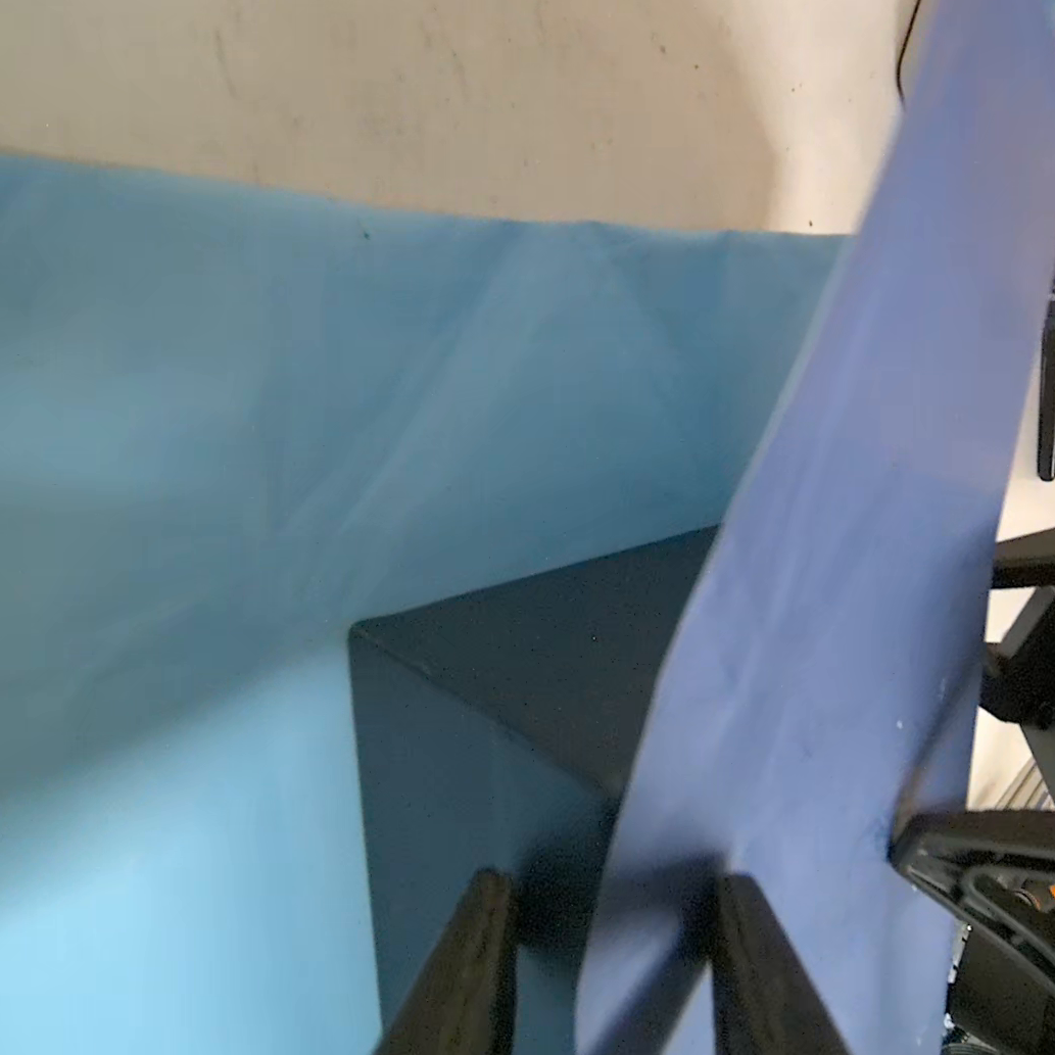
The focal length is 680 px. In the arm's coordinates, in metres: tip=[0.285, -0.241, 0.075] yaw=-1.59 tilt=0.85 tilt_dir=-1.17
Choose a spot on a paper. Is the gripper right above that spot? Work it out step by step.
Paper: pixel (840, 760)
Going straight down, the gripper lands at: (611, 921)
Gap right in the picture: about 0.052 m
Gap up in the picture: about 0.007 m
Picture right, in the arm's axes = (cos(yaw), sin(yaw)) = (cos(-1.59), sin(-1.59)) = (-0.019, -1.000)
Picture up, in the arm's axes = (-sin(yaw), cos(yaw)) = (1.000, -0.019)
Move = gap right * picture right + gap up * picture up = 0.052 * (-0.019, -1.000) + 0.007 * (1.000, -0.019) = (0.006, -0.052) m
New position = tip + move = (0.285, -0.241) + (0.006, -0.052) = (0.291, -0.293) m
Distance to move = sqrt(0.006^2 + (-0.052)^2) = 0.052 m
Lined up (within 0.02 m)? 0.052 >= 0.02, so no
